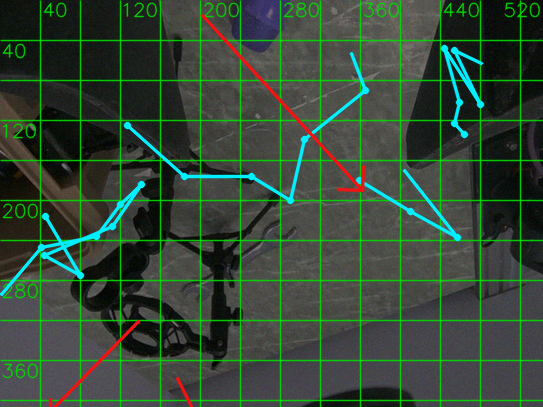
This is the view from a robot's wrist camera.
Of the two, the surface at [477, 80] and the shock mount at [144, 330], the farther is the shock mount at [144, 330].
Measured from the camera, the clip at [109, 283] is 11 inches away.
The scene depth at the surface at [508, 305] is 28 inches.
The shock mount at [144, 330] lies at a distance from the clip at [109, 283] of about 5 inches.
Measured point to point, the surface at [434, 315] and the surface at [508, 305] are 6 inches apart.
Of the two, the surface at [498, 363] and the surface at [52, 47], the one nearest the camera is the surface at [52, 47].
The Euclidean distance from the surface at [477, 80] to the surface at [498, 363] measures 29 inches.
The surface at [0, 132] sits 10 inches from the camera.
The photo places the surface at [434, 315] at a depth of 30 inches.
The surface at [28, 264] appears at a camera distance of 13 inches.
